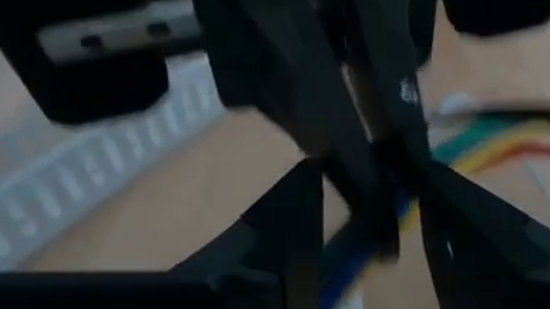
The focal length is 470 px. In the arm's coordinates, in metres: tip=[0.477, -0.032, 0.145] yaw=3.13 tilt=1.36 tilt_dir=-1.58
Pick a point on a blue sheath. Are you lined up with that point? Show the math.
Blue sheath: at (346, 264)
Spot straight below the gripper: (364, 194)
Gap right in the image ≈ -0.004 m
Gap up in the image ≈ -0.012 m
Image right, in the arm's axes = (cos(yaw), sin(yaw)) = (cos(3.13), sin(3.13)) = (-1.000, 0.012)
Image up, in the arm's axes = (-sin(yaw), cos(yaw)) = (-0.012, -1.000)
Move = gap right × image right + gap up × image up = -0.004 × (-1.000, 0.012) + (-0.012) × (-0.012, -1.000) = (0.004, 0.012) m
Target = tip + move = (0.477, -0.032) + (0.004, 0.012) = (0.481, -0.020) m
Length of the move = √(0.004² + 0.012²) = 0.013 m
Lined up (within 0.02 m)? 0.013 < 0.02, so yes
